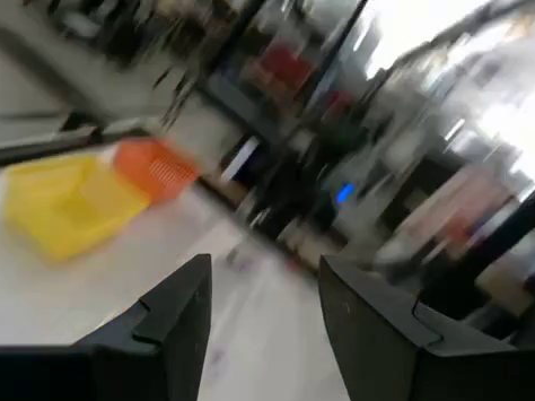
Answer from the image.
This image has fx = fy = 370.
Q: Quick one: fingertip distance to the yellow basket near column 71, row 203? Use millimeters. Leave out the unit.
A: 443
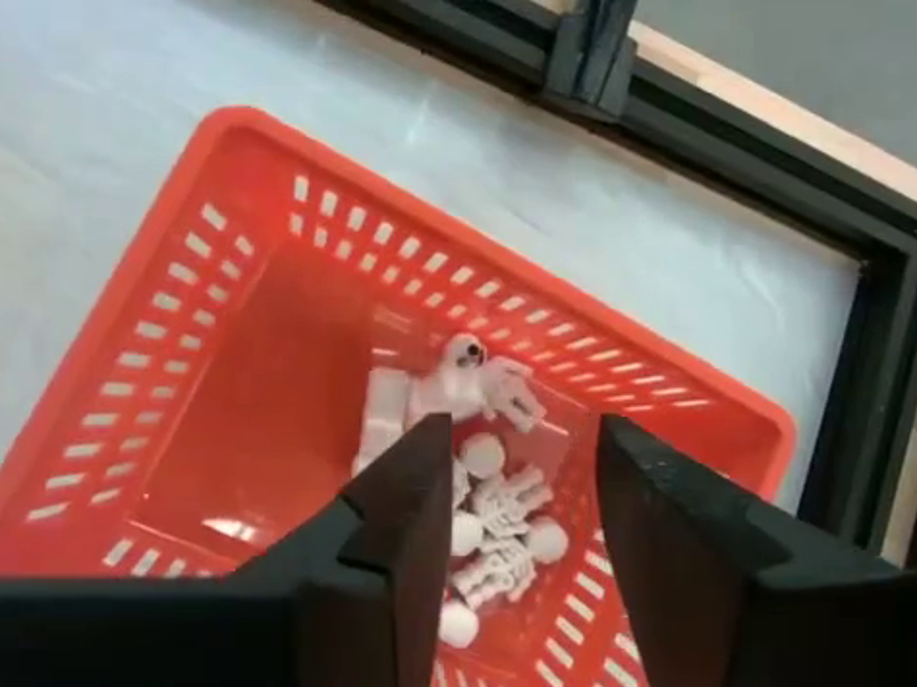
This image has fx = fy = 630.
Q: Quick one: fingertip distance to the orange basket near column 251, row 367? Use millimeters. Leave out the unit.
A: 99
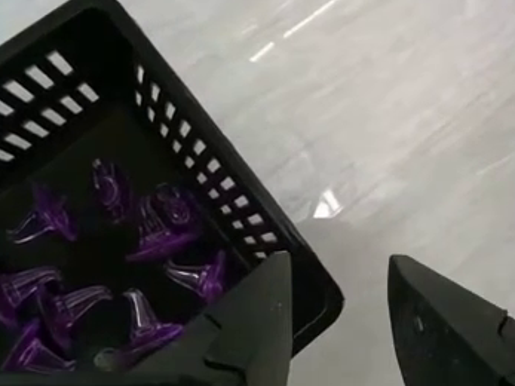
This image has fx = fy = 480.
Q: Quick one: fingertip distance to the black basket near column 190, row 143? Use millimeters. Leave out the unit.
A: 69
